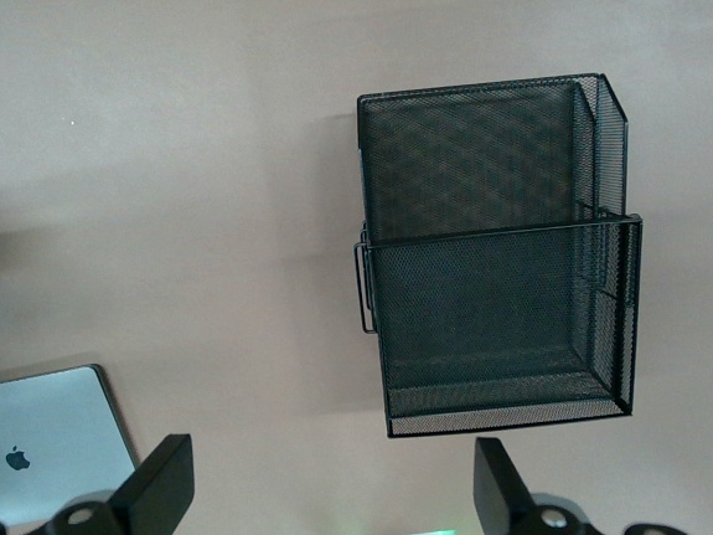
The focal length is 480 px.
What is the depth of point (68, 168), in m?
0.558
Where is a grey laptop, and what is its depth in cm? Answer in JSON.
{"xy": [48, 443], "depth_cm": 64.6}
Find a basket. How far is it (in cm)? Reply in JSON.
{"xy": [497, 248], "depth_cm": 58.1}
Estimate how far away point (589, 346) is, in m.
0.553
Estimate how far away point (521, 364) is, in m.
0.602
